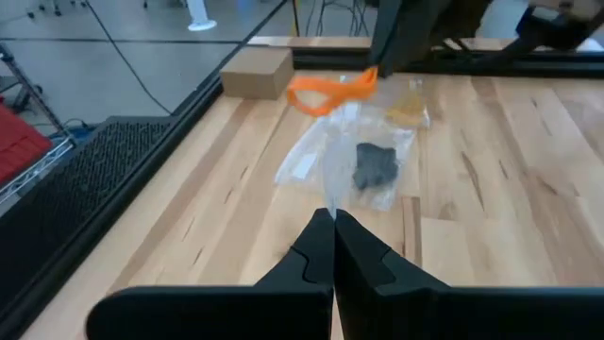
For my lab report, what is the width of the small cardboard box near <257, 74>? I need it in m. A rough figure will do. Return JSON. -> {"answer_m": 0.14}
